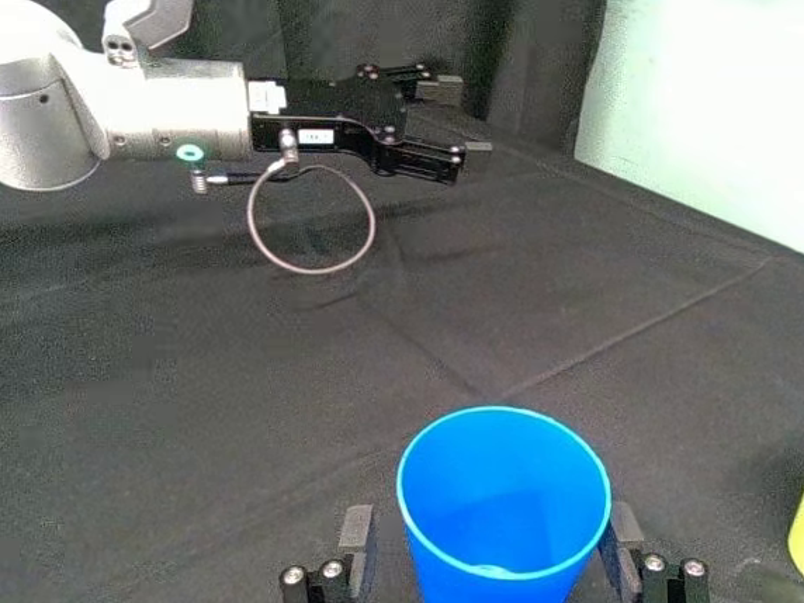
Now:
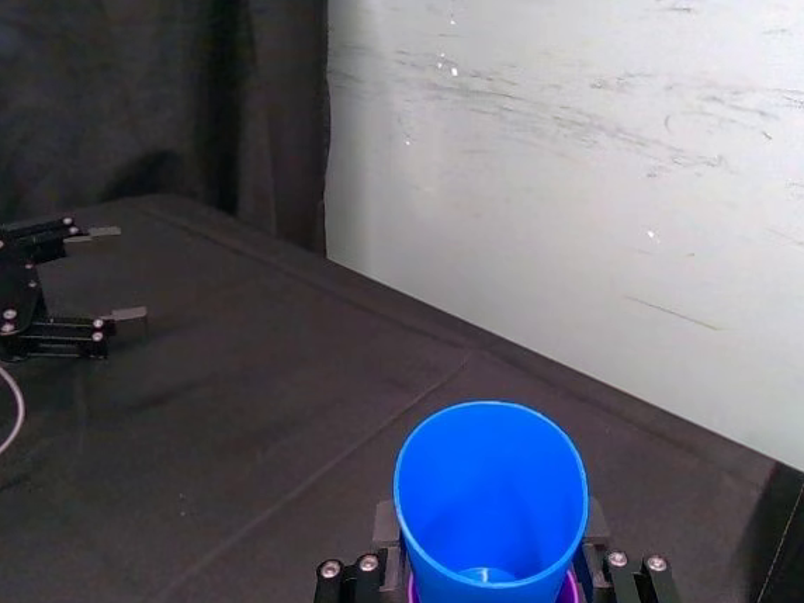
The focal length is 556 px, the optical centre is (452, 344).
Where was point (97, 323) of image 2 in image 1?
[454, 150]
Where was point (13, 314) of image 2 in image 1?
[392, 129]
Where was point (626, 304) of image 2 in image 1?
out of view
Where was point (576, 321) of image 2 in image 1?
out of view
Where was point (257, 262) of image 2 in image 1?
[525, 161]
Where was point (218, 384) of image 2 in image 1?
[511, 251]
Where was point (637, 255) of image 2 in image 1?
out of view
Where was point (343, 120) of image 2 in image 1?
[601, 42]
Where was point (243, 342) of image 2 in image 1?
[527, 221]
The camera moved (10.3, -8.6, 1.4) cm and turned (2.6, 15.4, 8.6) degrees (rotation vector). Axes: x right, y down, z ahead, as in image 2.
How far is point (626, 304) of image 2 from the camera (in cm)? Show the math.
Same point in image 1: out of view, so can't triangulate
Depth ≈ 72.2 cm
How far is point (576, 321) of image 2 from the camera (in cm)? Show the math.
Same point in image 1: out of view, so can't triangulate
Depth ≈ 78.3 cm
